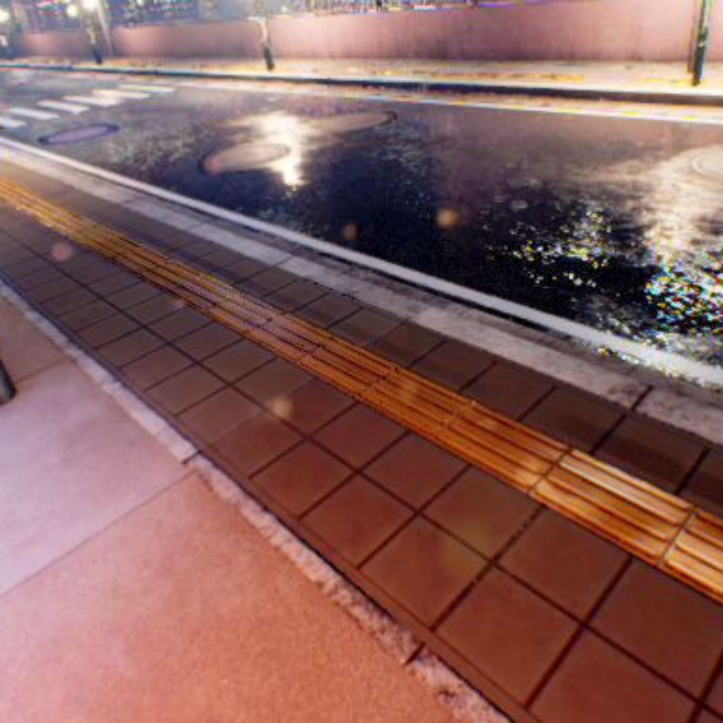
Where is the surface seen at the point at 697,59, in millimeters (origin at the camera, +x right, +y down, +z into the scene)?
(4493, -4048, 7500)

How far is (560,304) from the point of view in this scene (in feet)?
12.9

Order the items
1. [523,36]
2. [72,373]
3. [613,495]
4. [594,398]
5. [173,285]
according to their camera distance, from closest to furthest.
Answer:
[613,495]
[594,398]
[72,373]
[173,285]
[523,36]

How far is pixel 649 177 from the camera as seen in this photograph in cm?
570

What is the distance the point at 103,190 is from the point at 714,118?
747 centimetres

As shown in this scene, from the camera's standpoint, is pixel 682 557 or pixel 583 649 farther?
pixel 682 557

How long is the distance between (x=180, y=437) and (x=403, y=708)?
5.37ft

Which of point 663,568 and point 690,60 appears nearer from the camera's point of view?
point 663,568

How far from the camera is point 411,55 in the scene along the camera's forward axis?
12.7 meters

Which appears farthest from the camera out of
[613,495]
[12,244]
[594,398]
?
[12,244]

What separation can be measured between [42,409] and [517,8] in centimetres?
1094

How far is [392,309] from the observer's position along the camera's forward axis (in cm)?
373

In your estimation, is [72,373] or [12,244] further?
[12,244]

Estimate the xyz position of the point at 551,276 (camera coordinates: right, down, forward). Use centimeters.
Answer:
(139, -64, 428)

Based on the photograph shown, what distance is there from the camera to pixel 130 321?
4045 mm

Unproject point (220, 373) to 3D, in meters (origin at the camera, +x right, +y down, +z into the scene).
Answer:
(-0.78, 0.05, 3.39)

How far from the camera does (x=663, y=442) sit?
99.6 inches

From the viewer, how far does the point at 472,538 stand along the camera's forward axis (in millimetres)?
2274

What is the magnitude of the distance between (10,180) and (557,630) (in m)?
8.49

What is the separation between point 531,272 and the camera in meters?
4.36

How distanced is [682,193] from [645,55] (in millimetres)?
5713

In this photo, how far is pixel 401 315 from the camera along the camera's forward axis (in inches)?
144

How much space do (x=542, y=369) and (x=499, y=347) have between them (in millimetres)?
295
